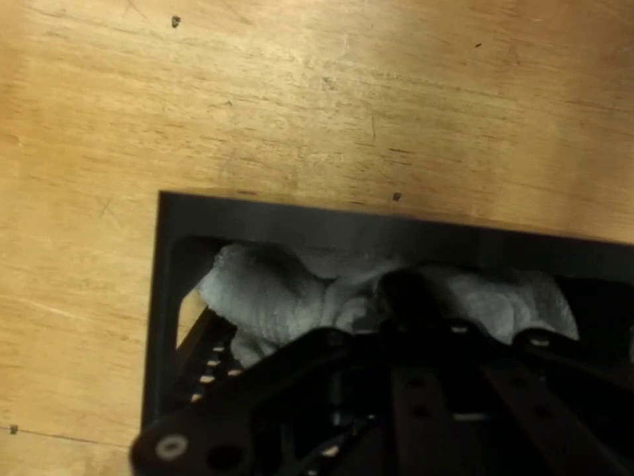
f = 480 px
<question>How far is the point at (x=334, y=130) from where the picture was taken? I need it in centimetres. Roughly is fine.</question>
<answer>25 cm</answer>
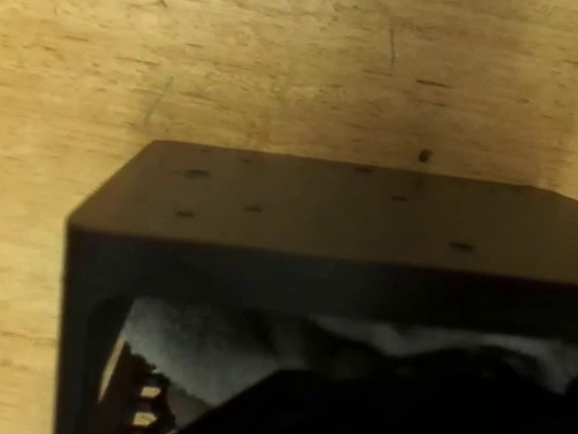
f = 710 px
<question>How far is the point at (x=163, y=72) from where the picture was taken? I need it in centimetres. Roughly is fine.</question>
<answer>23 cm</answer>
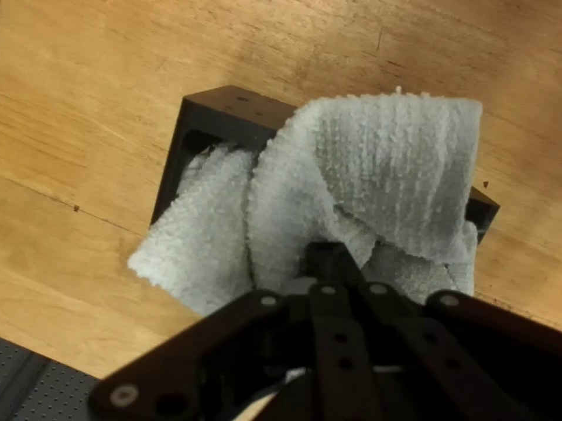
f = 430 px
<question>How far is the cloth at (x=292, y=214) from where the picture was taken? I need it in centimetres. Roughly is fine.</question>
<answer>17 cm</answer>
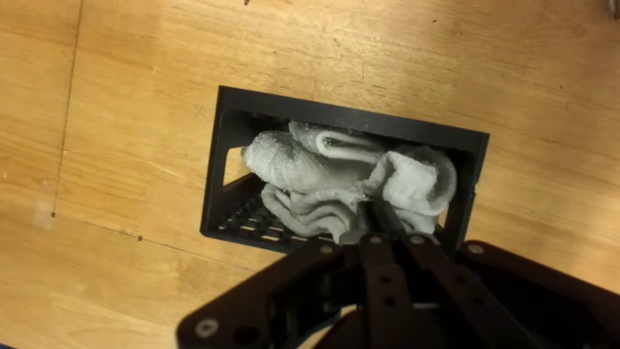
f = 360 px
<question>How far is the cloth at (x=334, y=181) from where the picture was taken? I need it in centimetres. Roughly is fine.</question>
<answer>20 cm</answer>
